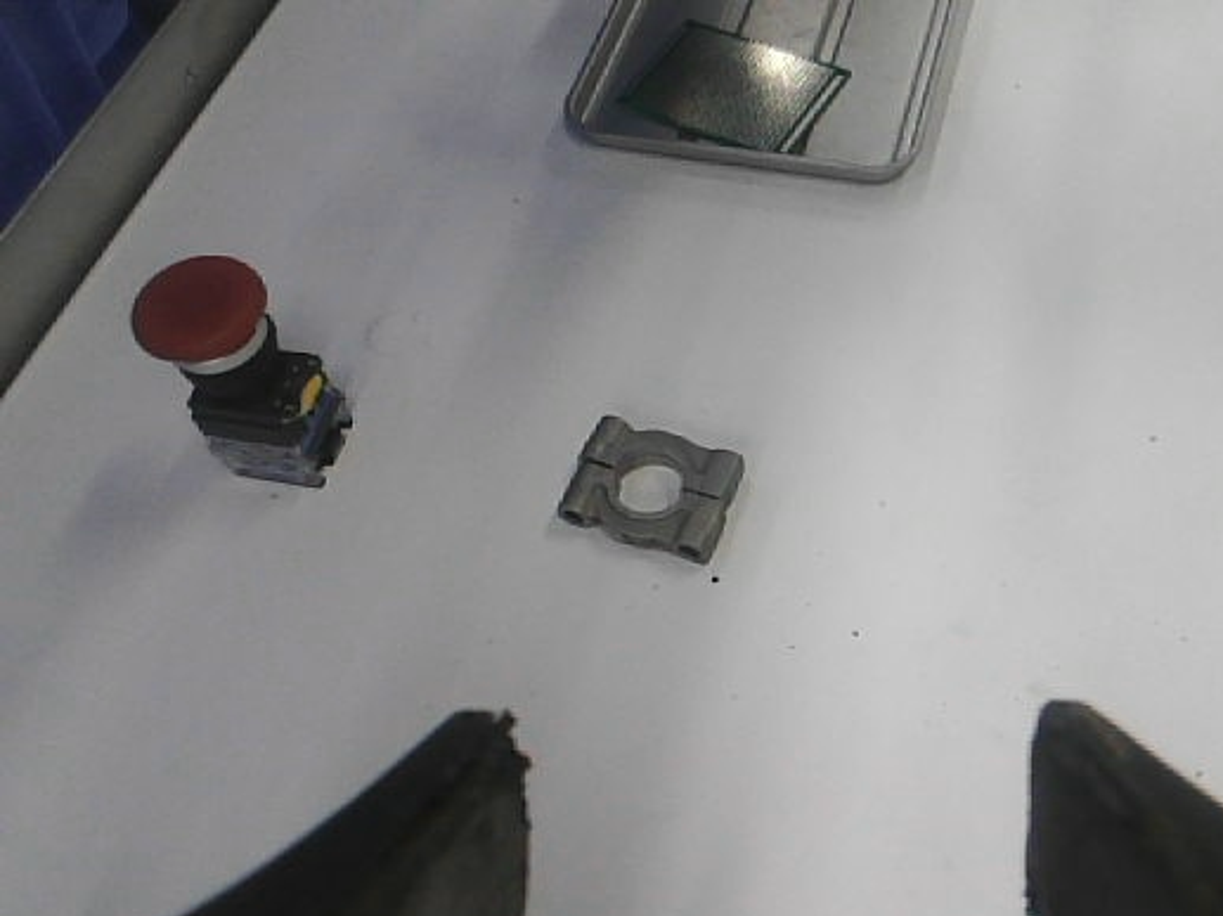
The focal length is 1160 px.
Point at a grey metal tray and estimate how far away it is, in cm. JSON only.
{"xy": [829, 88], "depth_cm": 48.3}
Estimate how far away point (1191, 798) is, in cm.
9.4
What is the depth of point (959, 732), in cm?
34.0
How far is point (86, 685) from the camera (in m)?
0.36
